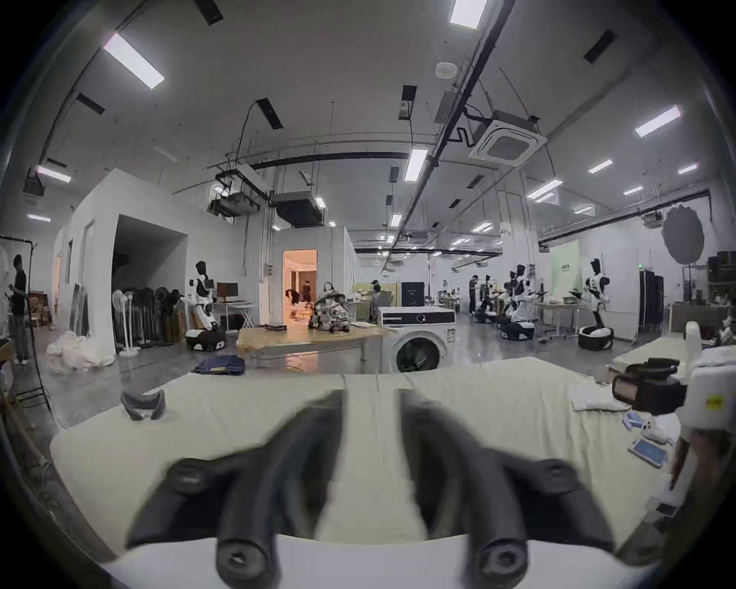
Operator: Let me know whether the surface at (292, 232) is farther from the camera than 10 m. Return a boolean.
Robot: False
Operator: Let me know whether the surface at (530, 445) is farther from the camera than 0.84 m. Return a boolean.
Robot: False
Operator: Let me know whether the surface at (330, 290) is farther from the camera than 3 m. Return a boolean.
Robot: False
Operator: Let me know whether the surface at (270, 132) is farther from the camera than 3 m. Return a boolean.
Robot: True
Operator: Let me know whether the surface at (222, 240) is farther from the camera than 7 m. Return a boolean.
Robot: False
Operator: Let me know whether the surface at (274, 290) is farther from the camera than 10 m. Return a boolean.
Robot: False
